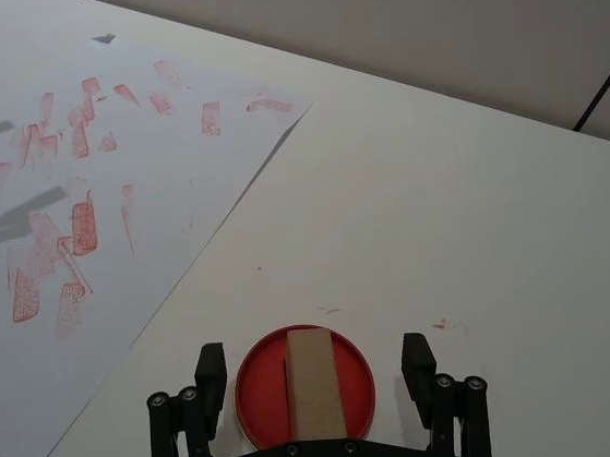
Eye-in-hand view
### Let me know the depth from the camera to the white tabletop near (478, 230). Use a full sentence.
Along the camera's viewing axis, the white tabletop near (478, 230) is 28.5cm out.

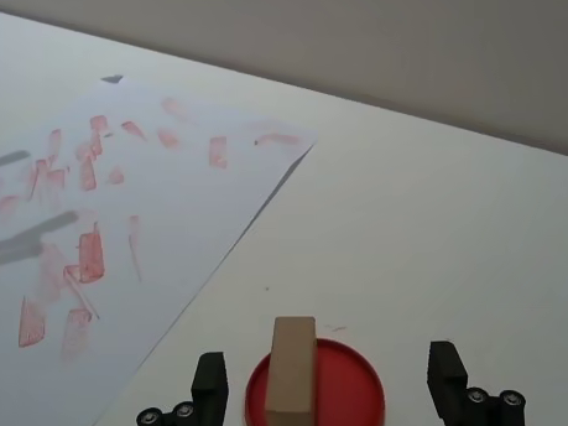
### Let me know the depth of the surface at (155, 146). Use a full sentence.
Along the camera's viewing axis, the surface at (155, 146) is 38.7cm out.

